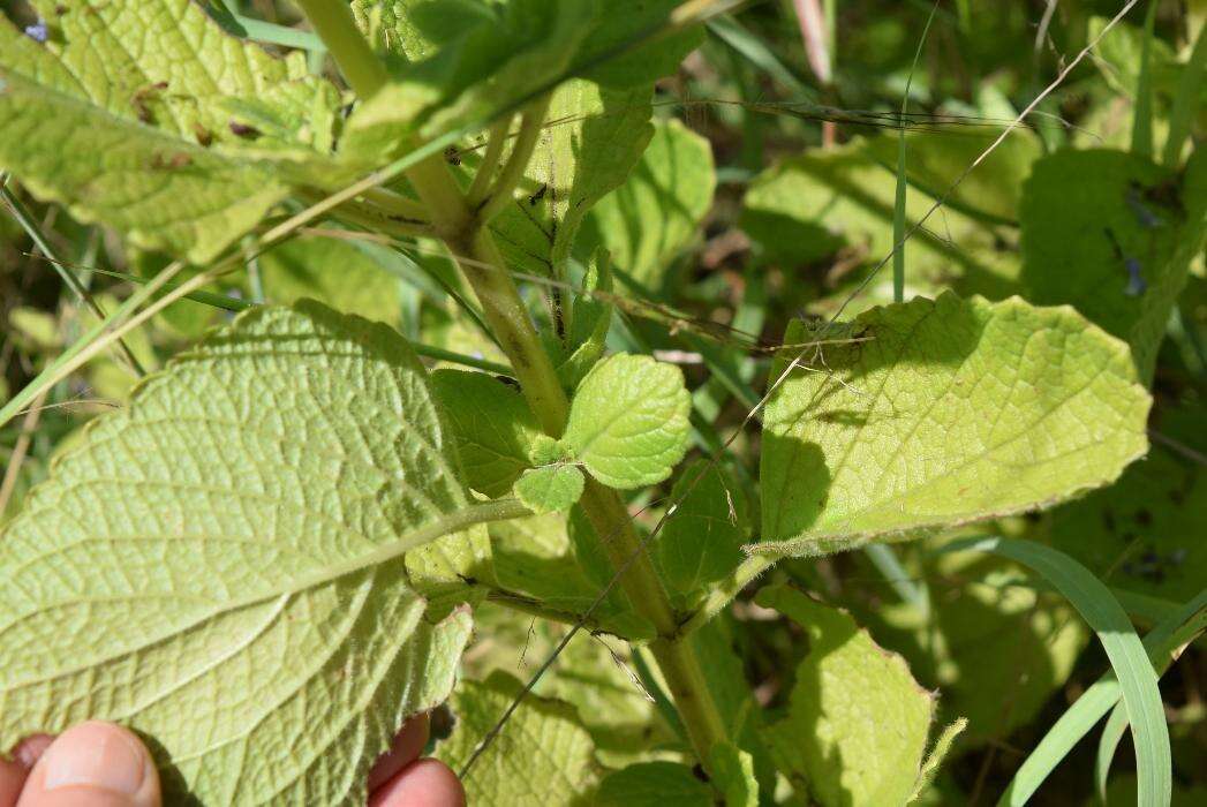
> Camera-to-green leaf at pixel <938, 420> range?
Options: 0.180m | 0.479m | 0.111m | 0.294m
0.294m
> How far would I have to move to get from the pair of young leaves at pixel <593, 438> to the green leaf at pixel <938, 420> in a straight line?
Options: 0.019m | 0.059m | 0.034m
0.059m
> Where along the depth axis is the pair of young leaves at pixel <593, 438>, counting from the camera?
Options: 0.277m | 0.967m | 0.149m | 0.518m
0.277m
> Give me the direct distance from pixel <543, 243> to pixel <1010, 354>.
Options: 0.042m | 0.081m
0.081m
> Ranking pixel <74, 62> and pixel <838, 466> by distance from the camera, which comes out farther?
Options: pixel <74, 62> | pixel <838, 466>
pixel <838, 466>
